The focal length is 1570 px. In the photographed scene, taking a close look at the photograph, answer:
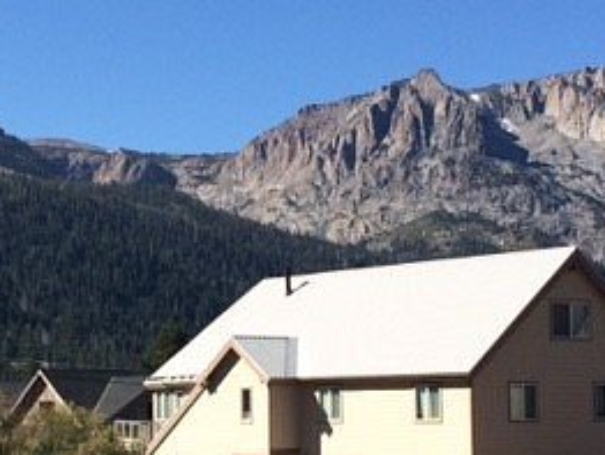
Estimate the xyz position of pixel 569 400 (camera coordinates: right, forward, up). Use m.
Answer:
(8.41, 50.09, -5.49)

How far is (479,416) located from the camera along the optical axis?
1878 inches

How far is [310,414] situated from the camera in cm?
5307

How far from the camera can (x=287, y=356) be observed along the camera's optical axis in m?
54.1

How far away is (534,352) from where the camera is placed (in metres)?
49.5

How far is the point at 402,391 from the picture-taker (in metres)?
49.9

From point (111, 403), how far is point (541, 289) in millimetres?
30106

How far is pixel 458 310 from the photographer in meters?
51.2

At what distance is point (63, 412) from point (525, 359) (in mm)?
16839

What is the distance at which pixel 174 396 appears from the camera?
61133 millimetres

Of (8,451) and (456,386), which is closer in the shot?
(8,451)

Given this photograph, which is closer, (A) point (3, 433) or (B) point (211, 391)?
(A) point (3, 433)

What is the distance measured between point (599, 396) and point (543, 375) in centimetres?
252

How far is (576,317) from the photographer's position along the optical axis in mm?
50975

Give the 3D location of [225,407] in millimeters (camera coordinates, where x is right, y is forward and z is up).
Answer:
(-2724, 55062, -6356)

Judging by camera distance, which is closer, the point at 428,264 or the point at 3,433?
the point at 3,433

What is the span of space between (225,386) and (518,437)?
1146cm

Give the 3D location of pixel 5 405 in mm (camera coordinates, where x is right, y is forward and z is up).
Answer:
(-7362, 38434, -4413)

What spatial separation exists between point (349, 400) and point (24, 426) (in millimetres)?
16104

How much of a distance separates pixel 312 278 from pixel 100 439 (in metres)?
24.7

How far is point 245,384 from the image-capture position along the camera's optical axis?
2129 inches
